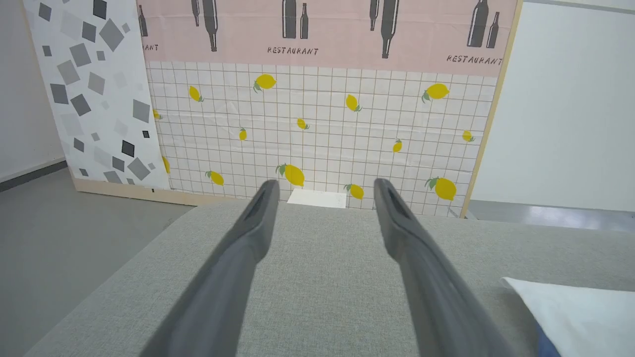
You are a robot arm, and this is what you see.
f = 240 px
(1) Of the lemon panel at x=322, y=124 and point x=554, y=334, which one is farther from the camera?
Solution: The lemon panel at x=322, y=124
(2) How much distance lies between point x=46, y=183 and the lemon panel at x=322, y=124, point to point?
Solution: 169 centimetres
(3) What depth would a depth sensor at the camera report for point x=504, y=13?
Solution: 73 centimetres
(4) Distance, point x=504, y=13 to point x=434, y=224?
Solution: 76 centimetres
